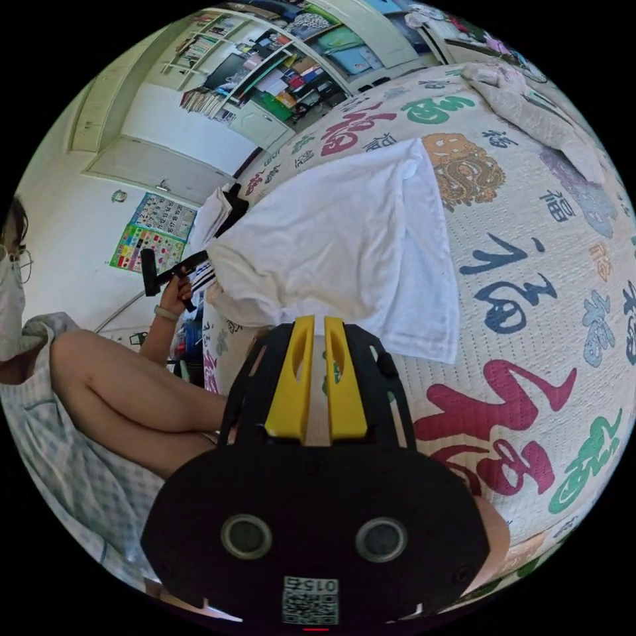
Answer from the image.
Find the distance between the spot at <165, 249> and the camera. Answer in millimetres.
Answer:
Its depth is about 1402 mm.
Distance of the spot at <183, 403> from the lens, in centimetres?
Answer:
The spot at <183, 403> sits about 27.8 cm away.
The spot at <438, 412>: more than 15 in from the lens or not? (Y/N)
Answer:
N.
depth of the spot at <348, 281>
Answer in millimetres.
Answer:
Estimated at 260 mm.
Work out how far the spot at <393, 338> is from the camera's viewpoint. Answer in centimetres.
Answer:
It's 21.2 cm away.
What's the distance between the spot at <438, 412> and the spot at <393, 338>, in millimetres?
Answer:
About 102 mm, straight-line.
